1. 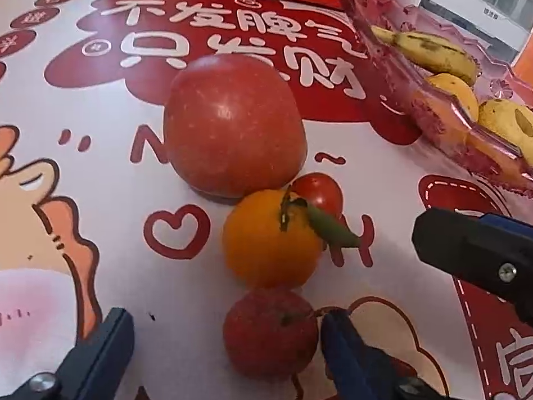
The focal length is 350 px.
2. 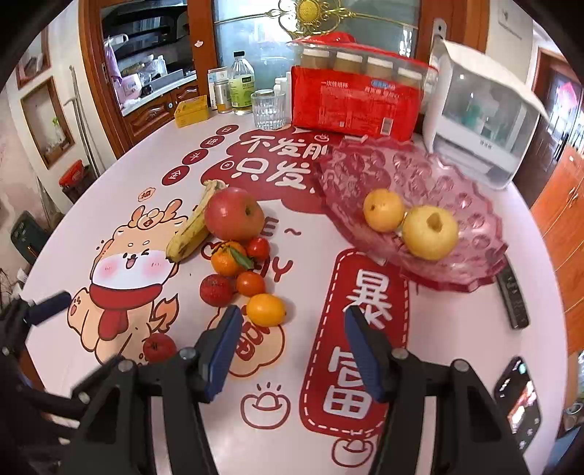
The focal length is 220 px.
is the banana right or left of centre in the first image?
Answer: Right
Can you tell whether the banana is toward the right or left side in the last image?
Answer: Left
